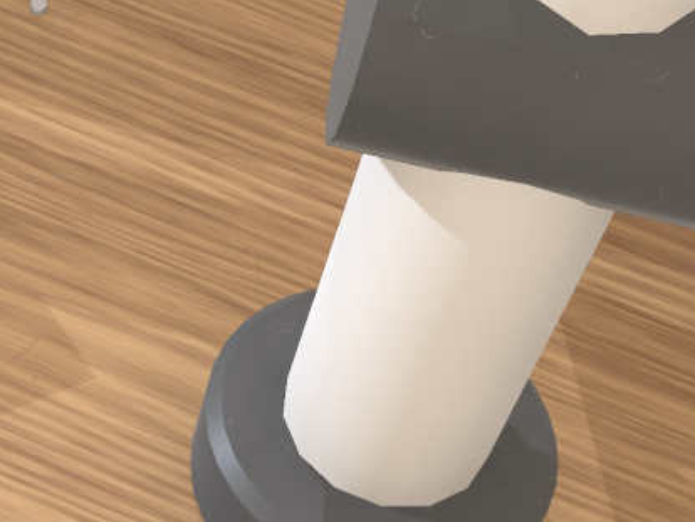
**Question:** Give me the range from the camera to the point at column 509, row 487. Measure in centimetres. No need to be exact. Leave out the unit.
**Answer:** 47

**Question:** Next, the distance between the point at column 245, row 380 and the point at column 509, row 487. Measure in centimetres. No need to be exact. Leave out the unit.
**Answer:** 8

**Question:** whats closer to the camera the point at column 239, row 39 or the point at column 245, row 380
**Answer:** point at column 245, row 380

**Question:** Which is closer to the camera if you compare the point at column 600, row 10 and the point at column 373, row 396?
**Answer:** point at column 600, row 10

**Question:** Out of the point at column 467, row 334 and the point at column 282, row 329, which one is the farther away?
**Answer:** point at column 282, row 329

